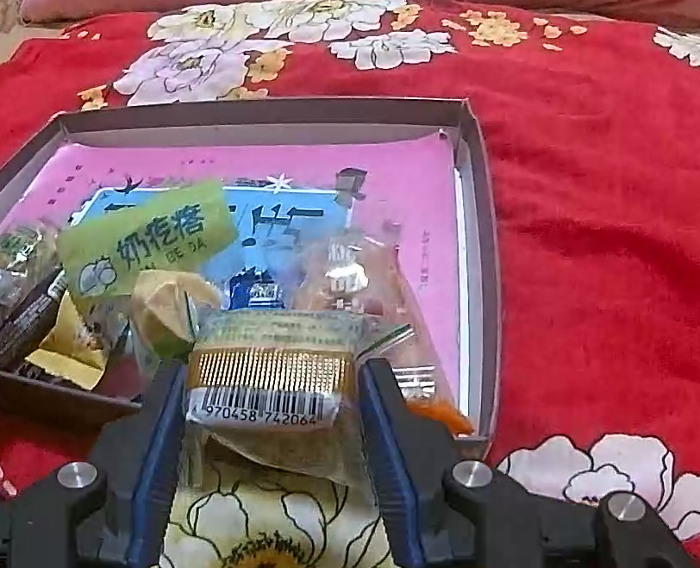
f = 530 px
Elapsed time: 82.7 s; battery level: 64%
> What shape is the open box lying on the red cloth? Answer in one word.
Rectangular
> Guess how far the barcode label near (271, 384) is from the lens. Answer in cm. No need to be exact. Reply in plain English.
Looking through the camera, the barcode label near (271, 384) is about 11 centimetres away.
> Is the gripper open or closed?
The gripper is partly open, with its jaws on either side of a package.
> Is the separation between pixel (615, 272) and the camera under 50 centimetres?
yes
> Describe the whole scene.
A shallow open box holding several packaged items sits on a red cloth printed with large white and yellow flowers. The inside of the box has a pink and blue printed design. In the foreground, a gripper's two dark jaws are on either side of a clear package with a gold band and a barcode.
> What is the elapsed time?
82.7 s
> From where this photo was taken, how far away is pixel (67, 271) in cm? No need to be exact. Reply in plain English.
Looking through the camera, pixel (67, 271) is about 20 centimetres away.
